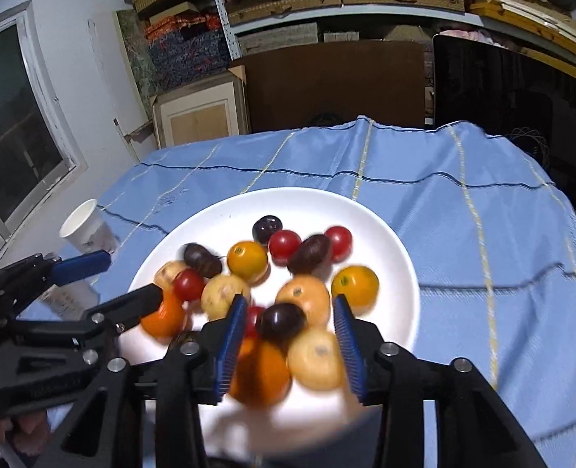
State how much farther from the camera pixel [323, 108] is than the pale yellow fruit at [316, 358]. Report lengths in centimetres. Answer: roughly 92.3 cm
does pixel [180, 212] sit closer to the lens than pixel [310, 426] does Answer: no
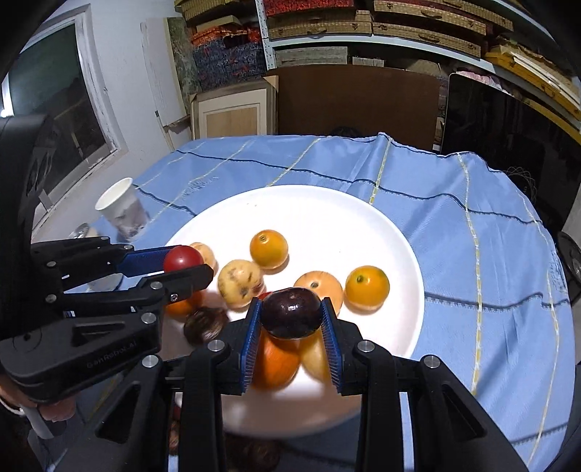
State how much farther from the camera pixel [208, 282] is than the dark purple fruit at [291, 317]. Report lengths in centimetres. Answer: roughly 4.3 cm
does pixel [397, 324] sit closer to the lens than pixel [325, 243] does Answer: yes
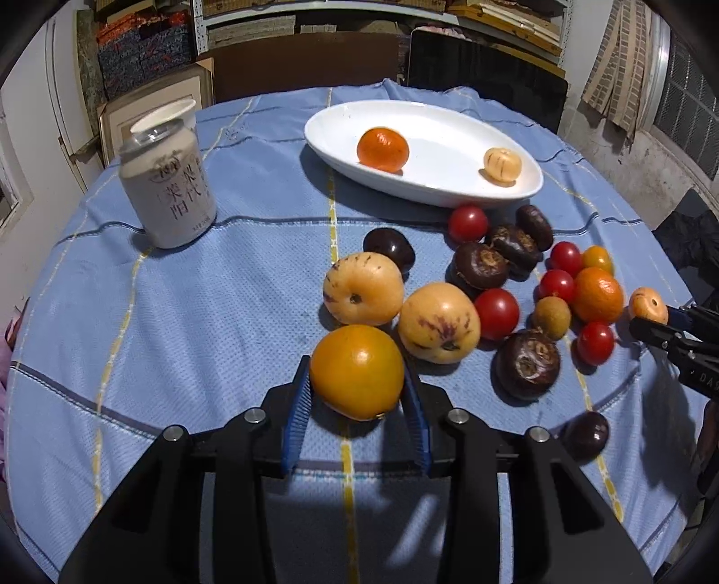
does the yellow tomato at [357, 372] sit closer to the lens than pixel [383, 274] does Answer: yes
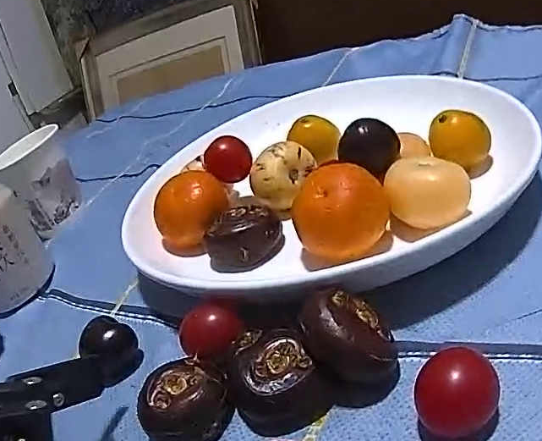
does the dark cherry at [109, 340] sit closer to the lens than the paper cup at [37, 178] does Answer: yes
